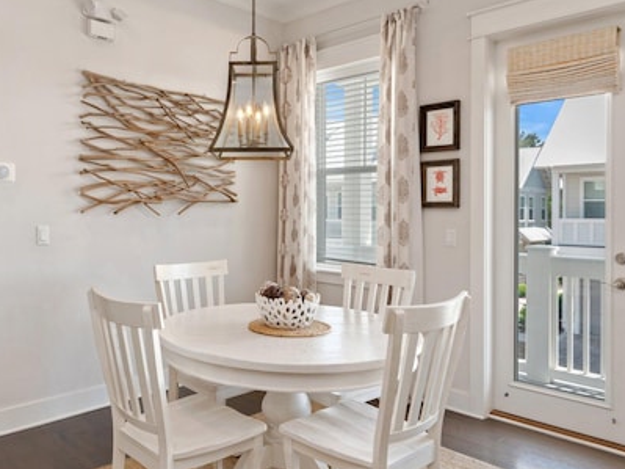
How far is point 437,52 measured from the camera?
3.56 meters

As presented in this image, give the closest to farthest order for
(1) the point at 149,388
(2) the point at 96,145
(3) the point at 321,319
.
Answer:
(1) the point at 149,388 → (3) the point at 321,319 → (2) the point at 96,145

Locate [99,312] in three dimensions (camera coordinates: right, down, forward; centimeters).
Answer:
(-75, 28, 182)

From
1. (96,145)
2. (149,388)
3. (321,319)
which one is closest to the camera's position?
(149,388)

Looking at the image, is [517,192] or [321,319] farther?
[517,192]

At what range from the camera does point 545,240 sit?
338cm

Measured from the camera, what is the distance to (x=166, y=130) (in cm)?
357

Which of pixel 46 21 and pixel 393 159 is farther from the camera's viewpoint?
pixel 393 159

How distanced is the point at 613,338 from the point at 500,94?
59.3 inches

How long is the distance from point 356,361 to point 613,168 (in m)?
1.99

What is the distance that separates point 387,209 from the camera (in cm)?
373

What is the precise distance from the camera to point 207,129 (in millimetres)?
3835

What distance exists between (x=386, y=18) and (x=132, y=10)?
1720mm

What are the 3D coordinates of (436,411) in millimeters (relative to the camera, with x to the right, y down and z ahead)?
(427, 625, 2021)

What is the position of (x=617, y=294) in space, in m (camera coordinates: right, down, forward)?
(1.60, 0.31, 3.12)

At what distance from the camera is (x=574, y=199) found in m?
3.24

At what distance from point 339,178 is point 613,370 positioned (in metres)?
2.17

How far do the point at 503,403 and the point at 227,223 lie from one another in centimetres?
220

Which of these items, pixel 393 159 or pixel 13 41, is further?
pixel 393 159

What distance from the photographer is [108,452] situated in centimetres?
276

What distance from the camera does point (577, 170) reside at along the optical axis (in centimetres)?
323

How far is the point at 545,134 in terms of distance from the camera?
10.9 ft

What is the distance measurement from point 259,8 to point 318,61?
2.18 ft
